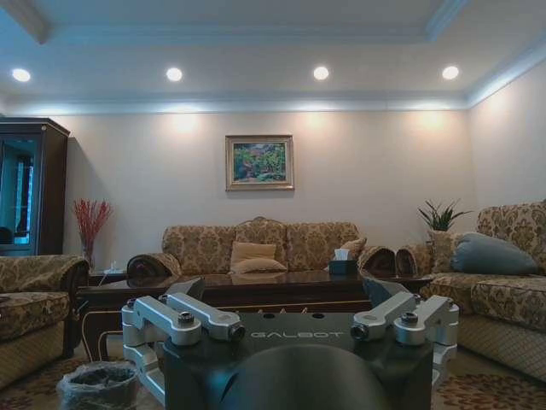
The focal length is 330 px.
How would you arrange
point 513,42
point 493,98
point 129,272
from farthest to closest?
1. point 493,98
2. point 513,42
3. point 129,272

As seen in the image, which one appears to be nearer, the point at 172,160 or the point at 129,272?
the point at 129,272

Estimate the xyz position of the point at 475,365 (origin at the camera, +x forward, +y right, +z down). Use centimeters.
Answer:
(181.9, 113.9, 87.1)

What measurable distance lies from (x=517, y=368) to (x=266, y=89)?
3451 mm

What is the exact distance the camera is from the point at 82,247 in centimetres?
372.5

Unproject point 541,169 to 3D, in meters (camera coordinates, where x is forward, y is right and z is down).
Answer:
(3.142, 2.589, -0.354)

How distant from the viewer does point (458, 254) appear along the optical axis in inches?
87.87

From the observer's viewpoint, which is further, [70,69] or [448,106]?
[448,106]

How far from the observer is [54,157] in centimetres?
358.5

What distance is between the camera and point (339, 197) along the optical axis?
12.936 ft

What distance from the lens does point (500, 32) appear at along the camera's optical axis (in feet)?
10.07

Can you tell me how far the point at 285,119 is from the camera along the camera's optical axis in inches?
159.88

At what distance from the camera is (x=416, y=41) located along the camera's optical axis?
3127 millimetres

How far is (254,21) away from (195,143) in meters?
1.53

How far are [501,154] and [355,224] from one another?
5.764ft

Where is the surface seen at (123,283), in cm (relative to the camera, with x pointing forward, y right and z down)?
(189.0, -82.4, 43.2)

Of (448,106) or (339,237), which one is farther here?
(448,106)

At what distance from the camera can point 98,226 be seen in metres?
3.65

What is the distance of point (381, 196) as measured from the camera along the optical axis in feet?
13.01

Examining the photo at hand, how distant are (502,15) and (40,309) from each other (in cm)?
405.4

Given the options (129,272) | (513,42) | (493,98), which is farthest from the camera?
(493,98)

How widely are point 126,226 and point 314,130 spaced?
2.46 metres

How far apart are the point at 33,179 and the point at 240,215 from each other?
215.3 cm
